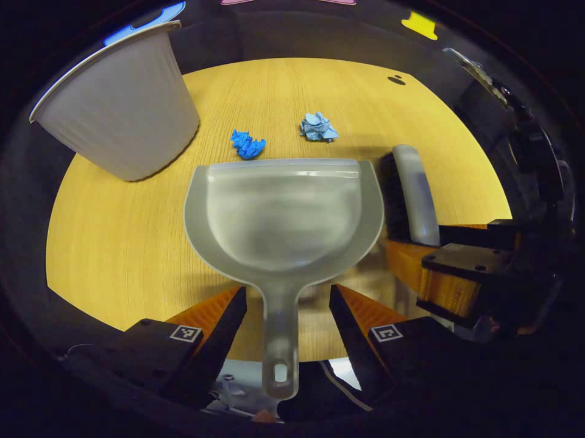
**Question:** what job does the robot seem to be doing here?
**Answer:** It looks like it's sweeping crumpled scraps off the table into a dustpan.

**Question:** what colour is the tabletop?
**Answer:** The tabletop is a light yellowish wood colour.

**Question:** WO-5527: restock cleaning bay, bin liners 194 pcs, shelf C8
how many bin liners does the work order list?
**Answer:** The work order lists 194 pcs of bin liners.

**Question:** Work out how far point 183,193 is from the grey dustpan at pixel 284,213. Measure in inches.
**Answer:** Approximately 5.0 in.

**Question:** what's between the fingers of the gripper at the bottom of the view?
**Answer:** the handle of a dustpan

